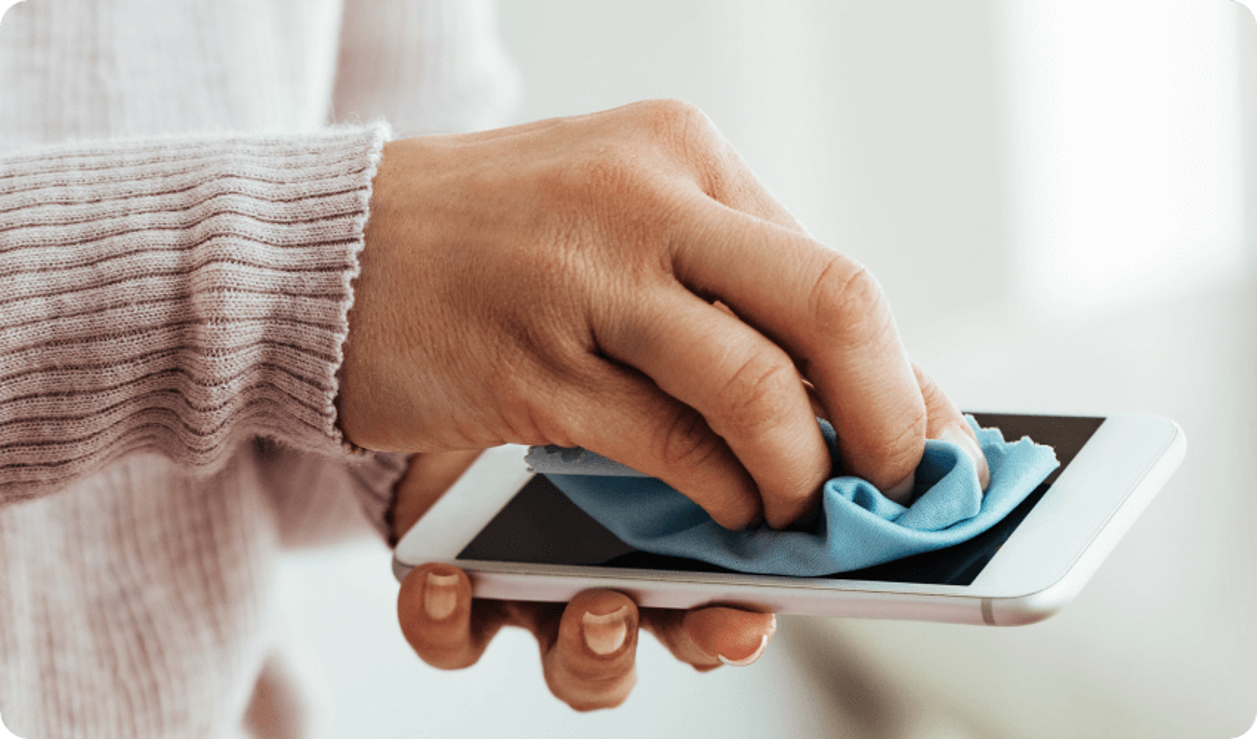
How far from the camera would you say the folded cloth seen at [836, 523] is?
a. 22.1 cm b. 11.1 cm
a. 22.1 cm

